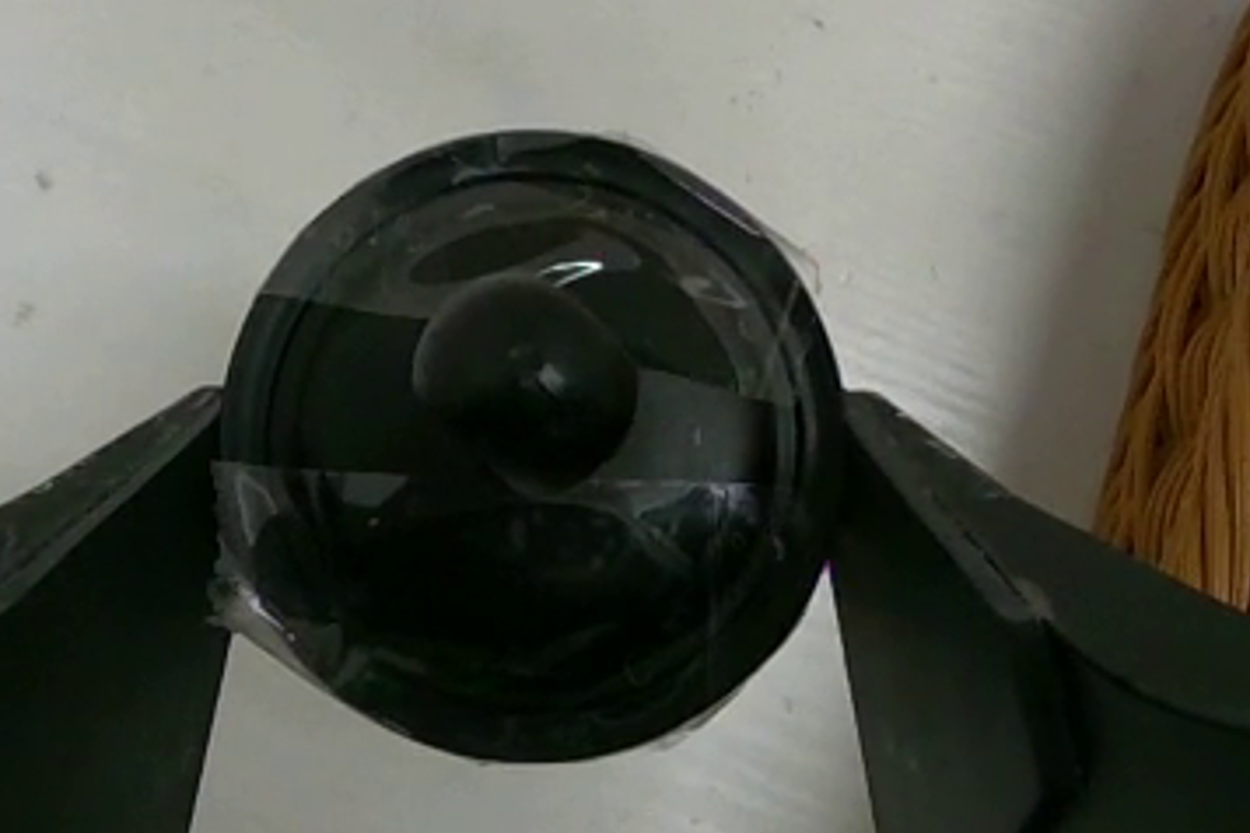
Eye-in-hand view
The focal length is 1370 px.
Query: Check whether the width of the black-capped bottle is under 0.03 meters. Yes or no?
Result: no
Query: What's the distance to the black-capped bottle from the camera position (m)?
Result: approx. 0.110 meters
